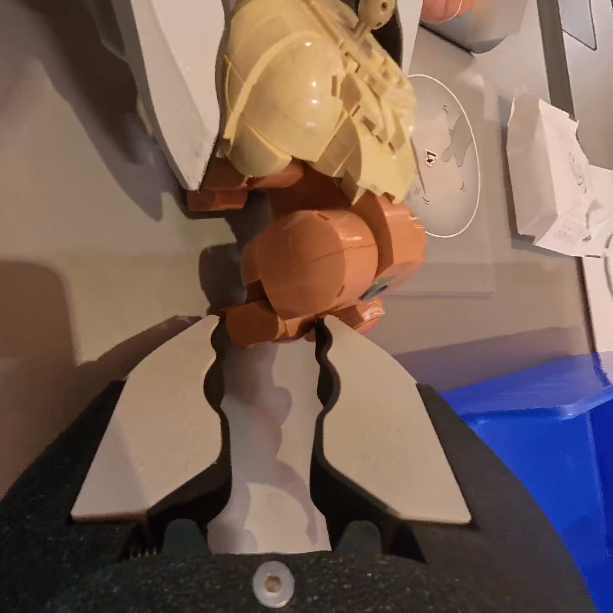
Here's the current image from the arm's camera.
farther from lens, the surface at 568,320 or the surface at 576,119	surface at 576,119
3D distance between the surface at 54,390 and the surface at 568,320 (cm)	40.2
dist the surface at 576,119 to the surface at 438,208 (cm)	26.7
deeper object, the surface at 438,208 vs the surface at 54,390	surface at 438,208
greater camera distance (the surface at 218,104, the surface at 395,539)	surface at 218,104
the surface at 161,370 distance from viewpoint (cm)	9.1
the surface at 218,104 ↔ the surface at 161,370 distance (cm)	7.8
